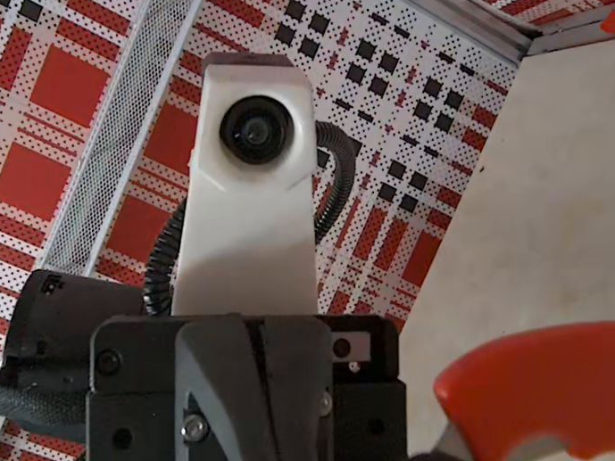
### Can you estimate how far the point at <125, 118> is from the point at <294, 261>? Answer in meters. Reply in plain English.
Straight-line distance, the point at <294, 261> to the point at <125, 118>: 0.547 meters.

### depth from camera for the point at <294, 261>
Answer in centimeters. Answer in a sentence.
From where the picture was taken, the point at <294, 261> is about 19.5 centimeters away.

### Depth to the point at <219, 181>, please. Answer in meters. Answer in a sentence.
The point at <219, 181> has a depth from the camera of 0.184 meters.

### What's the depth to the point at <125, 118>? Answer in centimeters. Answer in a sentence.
The range from the camera to the point at <125, 118> is 68.3 centimeters.

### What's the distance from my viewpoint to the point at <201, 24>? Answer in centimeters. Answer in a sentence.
The point at <201, 24> lies at roughly 72.0 centimeters from the camera.

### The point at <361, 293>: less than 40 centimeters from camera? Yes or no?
no

